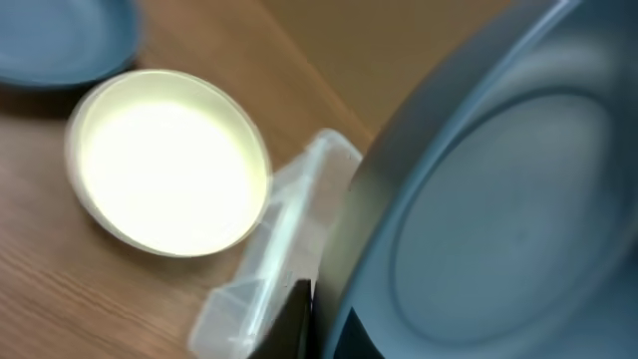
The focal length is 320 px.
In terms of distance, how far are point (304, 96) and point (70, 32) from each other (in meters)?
0.328

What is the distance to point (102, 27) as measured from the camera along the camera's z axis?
0.349 m

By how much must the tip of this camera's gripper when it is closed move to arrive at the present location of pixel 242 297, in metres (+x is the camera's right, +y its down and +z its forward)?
(-0.072, 0.077, 0.209)

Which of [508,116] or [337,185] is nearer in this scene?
[508,116]

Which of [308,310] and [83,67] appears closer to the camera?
[308,310]

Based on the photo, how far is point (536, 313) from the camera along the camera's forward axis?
0.155 metres

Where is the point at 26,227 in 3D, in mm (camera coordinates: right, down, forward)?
(-242, 39, 263)

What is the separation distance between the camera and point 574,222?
0.454 feet

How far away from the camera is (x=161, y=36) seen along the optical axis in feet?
1.311

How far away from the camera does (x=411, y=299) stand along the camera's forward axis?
0.125m

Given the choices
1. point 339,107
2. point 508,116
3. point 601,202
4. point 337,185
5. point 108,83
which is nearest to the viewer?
point 508,116

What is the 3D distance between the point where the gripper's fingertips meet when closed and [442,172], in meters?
0.056

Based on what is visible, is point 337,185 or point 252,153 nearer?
point 252,153

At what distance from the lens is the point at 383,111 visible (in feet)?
2.154

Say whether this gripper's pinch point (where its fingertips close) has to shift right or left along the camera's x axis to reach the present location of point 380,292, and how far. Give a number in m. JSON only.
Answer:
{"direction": "right", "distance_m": 0.023}

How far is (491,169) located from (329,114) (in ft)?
1.646

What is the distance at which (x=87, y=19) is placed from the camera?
1.124ft

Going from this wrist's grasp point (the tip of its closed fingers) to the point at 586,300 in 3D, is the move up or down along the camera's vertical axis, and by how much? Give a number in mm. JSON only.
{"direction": "down", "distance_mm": 25}

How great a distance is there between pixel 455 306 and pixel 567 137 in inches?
3.11

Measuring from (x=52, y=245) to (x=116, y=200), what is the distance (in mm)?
62

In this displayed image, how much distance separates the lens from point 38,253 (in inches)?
10.41

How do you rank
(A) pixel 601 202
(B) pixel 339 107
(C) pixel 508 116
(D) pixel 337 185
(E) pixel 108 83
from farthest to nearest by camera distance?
1. (B) pixel 339 107
2. (D) pixel 337 185
3. (E) pixel 108 83
4. (A) pixel 601 202
5. (C) pixel 508 116

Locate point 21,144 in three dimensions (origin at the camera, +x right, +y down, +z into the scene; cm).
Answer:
(-25.8, -3.1, 27.6)

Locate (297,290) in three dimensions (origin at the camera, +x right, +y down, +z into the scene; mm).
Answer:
(-6, 28, 83)

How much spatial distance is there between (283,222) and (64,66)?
10.45 inches

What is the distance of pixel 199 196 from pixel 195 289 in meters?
0.103

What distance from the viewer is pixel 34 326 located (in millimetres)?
252
